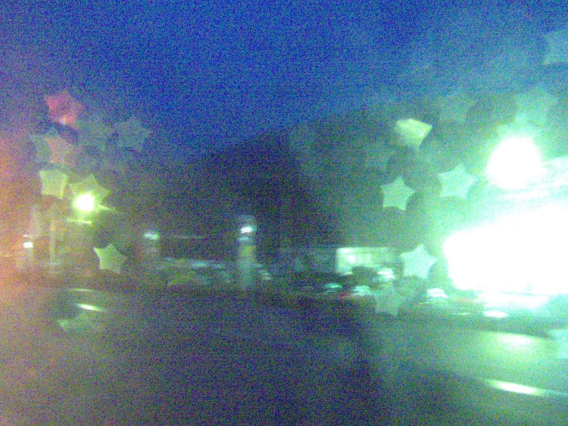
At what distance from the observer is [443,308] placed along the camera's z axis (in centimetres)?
973

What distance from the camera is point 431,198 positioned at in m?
27.7

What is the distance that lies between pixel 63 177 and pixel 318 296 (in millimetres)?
69713

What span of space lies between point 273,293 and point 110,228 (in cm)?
6448

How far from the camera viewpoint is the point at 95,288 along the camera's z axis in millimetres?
13256

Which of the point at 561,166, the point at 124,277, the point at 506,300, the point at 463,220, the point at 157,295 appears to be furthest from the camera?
the point at 463,220

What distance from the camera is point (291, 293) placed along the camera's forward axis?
11144mm

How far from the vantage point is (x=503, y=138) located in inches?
1037

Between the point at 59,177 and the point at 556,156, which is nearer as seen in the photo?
the point at 556,156

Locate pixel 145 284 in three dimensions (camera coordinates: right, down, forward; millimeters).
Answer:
(-4248, 2142, 13500)

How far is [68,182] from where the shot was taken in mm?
68684

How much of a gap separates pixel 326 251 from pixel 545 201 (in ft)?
159

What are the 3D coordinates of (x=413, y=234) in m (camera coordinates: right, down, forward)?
(14.98, 2.50, 52.57)

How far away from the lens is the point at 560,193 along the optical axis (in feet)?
90.1

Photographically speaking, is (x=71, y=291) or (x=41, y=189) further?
(x=41, y=189)

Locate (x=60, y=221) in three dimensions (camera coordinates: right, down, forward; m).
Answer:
(-36.75, 1.41, 72.47)

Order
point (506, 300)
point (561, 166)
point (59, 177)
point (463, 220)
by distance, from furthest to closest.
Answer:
point (59, 177)
point (463, 220)
point (561, 166)
point (506, 300)

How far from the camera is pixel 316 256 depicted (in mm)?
73942

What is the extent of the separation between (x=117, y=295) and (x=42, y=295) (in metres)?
1.82

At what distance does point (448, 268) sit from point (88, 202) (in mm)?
52604

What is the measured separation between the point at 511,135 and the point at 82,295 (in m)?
24.0

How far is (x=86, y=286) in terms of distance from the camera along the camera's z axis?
13.7 metres
